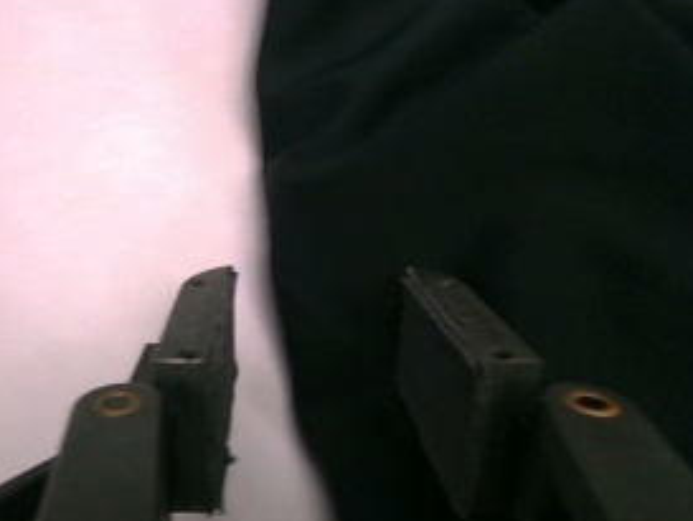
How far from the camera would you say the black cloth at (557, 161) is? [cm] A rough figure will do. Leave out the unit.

11

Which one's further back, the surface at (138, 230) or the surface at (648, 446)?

surface at (138, 230)

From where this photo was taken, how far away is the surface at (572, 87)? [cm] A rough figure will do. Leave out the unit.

11

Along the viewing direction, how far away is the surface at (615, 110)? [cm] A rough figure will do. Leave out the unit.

11

